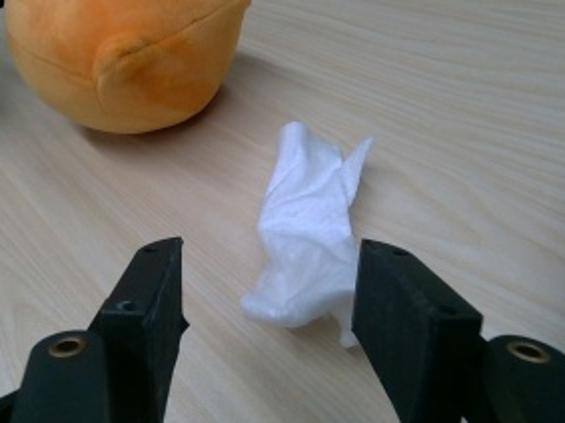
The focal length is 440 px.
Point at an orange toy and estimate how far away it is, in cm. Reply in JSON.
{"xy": [122, 60], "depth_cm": 21.5}
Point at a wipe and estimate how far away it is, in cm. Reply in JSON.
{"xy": [302, 292], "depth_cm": 15.8}
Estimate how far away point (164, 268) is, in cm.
8.8
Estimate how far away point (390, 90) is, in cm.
26.3
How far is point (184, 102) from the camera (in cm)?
25.1
